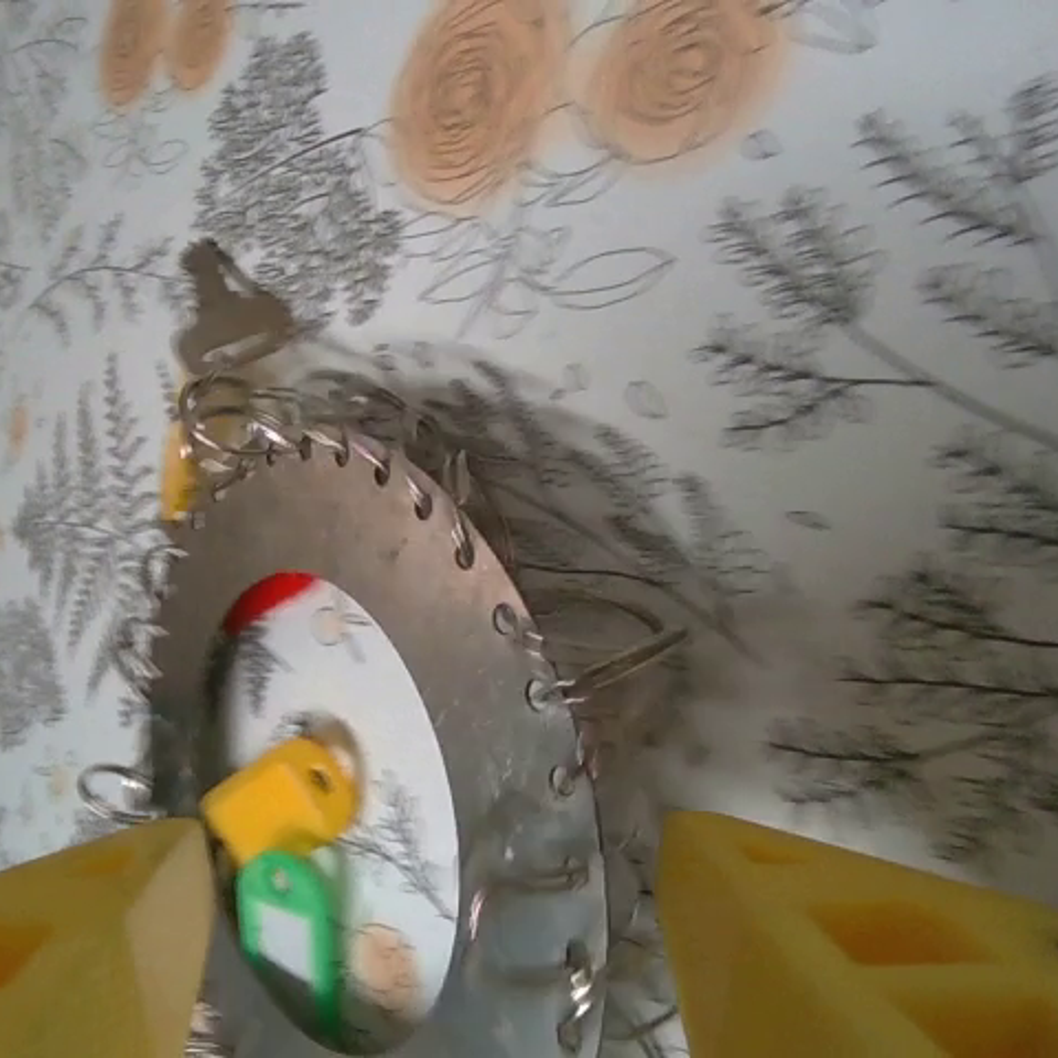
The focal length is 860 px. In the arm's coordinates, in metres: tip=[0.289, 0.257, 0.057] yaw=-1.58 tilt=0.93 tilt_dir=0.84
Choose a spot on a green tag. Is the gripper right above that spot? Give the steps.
Green tag: pixel (287, 909)
Spot straight below the gripper: (582, 814)
Offset right in the picture ≈ -0.079 m
Offset up in the picture ≈ -0.031 m
Picture right, in the arm's axes = (cos(yaw), sin(yaw)) = (cos(-1.58), sin(-1.58)) = (-0.009, -1.000)
Picture up, in the arm's axes = (-sin(yaw), cos(yaw)) = (1.000, -0.009)
Move = offset right * picture right + offset up * picture up = -0.079 * (-0.009, -1.000) + (-0.031) * (1.000, -0.009) = (-0.030, 0.079) m
Goal = tip + move = (0.289, 0.257) + (-0.030, 0.079) = (0.259, 0.336) m
Length of the move = sqrt((-0.030)^2 + 0.079^2) = 0.085 m
Lined up (within 0.02 m)? 0.085 >= 0.02, so no
